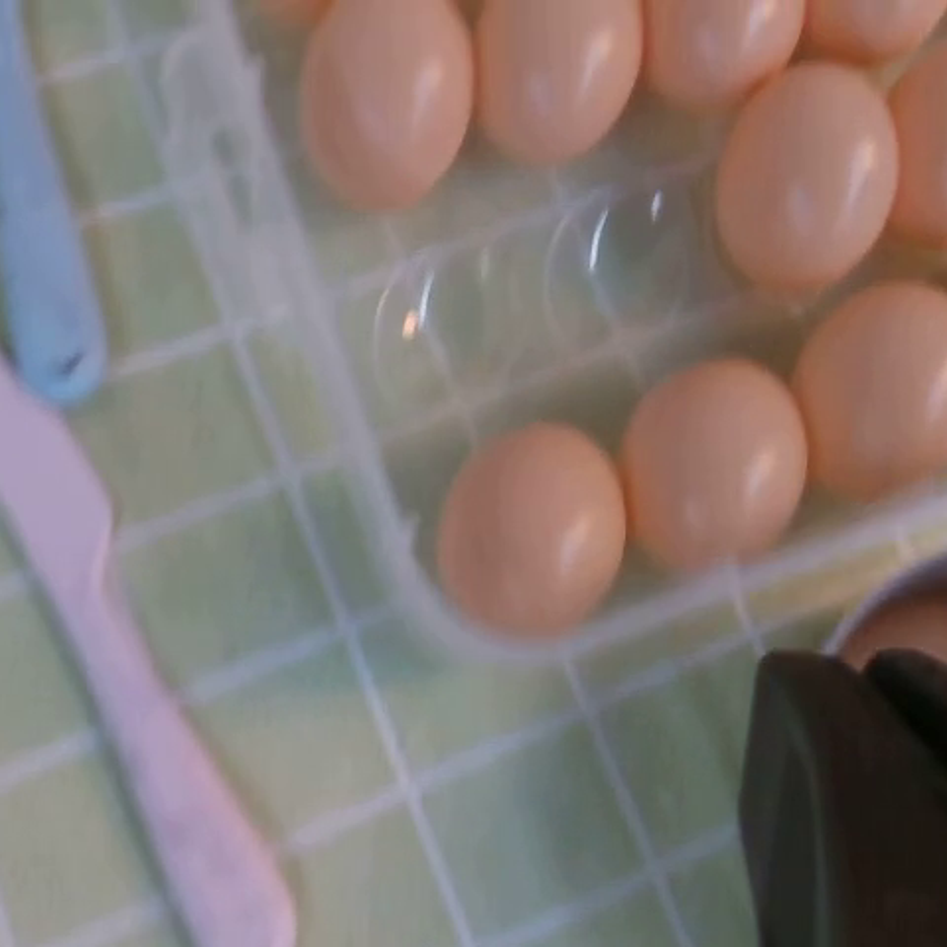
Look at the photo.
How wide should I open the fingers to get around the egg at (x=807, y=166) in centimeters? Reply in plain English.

I'd put it at 4.2 cm.

